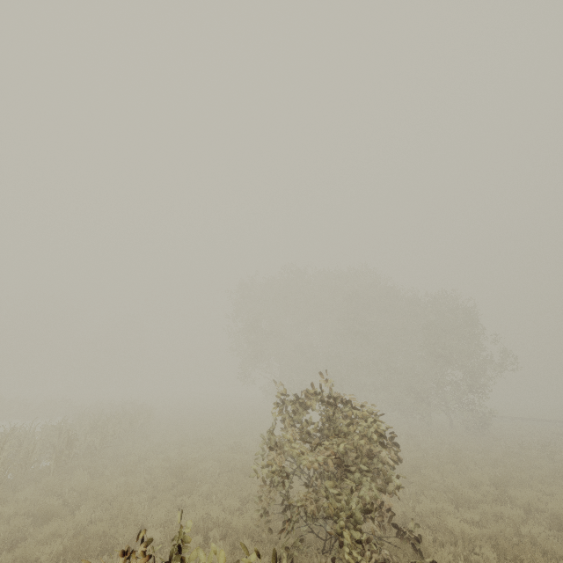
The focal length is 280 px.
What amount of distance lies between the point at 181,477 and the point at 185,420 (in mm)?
15384

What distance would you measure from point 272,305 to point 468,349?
2193 centimetres

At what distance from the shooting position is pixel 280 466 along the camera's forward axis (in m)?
5.11

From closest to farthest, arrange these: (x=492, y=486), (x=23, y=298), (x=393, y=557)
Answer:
(x=393, y=557)
(x=492, y=486)
(x=23, y=298)

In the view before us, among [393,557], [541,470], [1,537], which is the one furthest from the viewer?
[541,470]

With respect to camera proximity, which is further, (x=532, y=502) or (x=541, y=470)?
(x=541, y=470)

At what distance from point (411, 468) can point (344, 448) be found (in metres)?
9.88

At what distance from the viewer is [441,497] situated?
8.88 metres

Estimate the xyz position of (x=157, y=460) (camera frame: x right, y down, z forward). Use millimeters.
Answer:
(-5149, 7457, 11727)

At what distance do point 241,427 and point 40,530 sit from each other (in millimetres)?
16170

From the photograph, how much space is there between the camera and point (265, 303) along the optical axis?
34688mm

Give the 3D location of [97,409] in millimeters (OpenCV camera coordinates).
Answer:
(-15774, 10955, 24094)

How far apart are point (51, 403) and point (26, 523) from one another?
26004 millimetres

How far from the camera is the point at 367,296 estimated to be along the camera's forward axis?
2933cm

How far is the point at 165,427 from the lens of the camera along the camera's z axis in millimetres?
21000

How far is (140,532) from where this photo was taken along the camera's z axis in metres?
2.24

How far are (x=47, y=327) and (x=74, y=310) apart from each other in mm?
7143

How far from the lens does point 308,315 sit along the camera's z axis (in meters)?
33.1

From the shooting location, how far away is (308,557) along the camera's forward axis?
6094 millimetres

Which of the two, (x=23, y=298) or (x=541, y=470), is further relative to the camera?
(x=23, y=298)

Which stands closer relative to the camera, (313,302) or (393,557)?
(393,557)

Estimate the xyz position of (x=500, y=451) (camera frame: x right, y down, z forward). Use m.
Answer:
(12.61, 9.78, 16.17)
